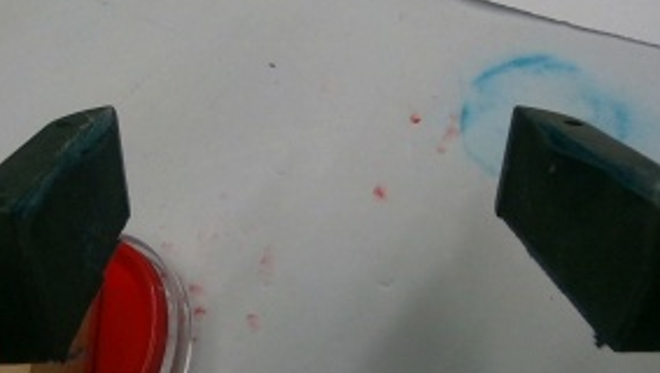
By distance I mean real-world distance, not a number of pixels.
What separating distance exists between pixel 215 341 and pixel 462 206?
8.2cm

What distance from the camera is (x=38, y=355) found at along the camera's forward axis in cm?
7.3

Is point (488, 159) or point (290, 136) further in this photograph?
point (290, 136)

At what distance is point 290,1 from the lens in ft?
0.727

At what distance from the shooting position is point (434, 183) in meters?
0.155

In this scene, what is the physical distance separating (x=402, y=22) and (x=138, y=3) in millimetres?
150

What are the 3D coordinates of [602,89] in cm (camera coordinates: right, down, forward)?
(8.1, -2.9, 15.6)

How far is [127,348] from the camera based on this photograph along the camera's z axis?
13.8cm

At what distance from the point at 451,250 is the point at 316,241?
4.0 centimetres

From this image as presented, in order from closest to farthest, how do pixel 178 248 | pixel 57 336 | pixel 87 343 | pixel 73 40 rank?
1. pixel 57 336
2. pixel 87 343
3. pixel 178 248
4. pixel 73 40

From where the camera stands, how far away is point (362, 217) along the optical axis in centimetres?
15.5

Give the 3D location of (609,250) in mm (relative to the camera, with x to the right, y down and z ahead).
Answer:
(43, 10, 83)

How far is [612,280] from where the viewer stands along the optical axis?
0.270ft

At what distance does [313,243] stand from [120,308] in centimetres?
6.1

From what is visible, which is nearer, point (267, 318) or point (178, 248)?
point (267, 318)

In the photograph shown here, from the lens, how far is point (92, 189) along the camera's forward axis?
8.9cm

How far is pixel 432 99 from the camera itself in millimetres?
171
